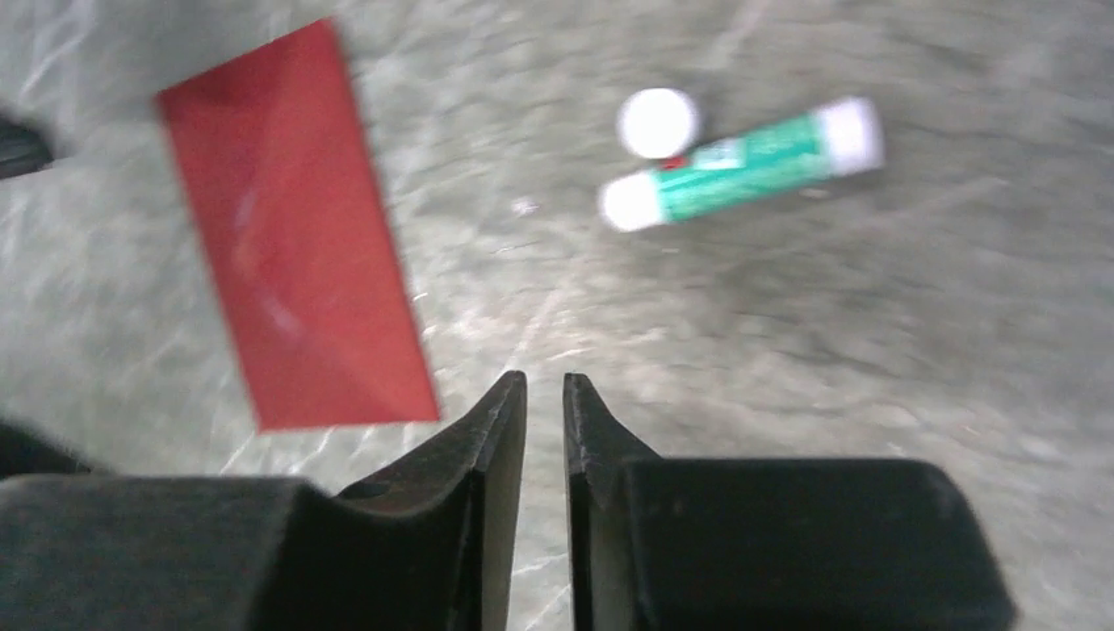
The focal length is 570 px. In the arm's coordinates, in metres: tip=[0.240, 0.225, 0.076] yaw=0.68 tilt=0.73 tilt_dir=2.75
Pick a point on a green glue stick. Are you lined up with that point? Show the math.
Green glue stick: at (821, 145)
Spot straight below the gripper: (623, 324)
Offset right in the image ≈ 0.060 m
Offset up in the image ≈ 0.060 m
Image right, in the arm's axes = (cos(yaw), sin(yaw)) = (cos(0.68), sin(0.68)) = (0.778, 0.629)
Image up, in the arm's axes = (-sin(yaw), cos(yaw)) = (-0.629, 0.778)
Move = offset right × image right + offset up × image up = 0.060 × (0.778, 0.629) + 0.060 × (-0.629, 0.778) = (0.009, 0.084) m
New position = tip + move = (0.240, 0.225) + (0.009, 0.084) = (0.249, 0.309) m
Length of the move = √(0.009² + 0.084²) = 0.084 m
Lined up (within 0.02 m)? 0.084 ≥ 0.02, so no
